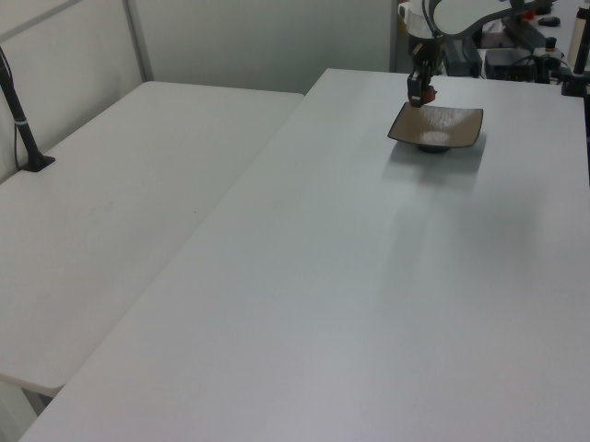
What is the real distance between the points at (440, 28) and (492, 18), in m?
0.092
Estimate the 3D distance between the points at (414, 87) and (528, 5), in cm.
32.6
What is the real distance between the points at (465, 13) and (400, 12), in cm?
25.8
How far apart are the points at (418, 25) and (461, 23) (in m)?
0.158
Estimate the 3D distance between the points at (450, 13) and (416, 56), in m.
0.208
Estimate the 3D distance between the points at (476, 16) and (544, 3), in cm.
10.9
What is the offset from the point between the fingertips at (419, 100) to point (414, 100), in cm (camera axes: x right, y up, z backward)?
-2.0, -0.7, 3.1
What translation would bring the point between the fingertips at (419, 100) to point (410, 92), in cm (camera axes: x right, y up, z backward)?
-3.5, 0.4, 6.5
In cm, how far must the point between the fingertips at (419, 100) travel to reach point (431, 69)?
8.5
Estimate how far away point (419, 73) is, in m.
1.216
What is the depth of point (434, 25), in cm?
102.9
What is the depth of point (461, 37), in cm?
102.5
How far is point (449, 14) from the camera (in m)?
0.994
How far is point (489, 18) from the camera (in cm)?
97.6
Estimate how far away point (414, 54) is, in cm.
119.9
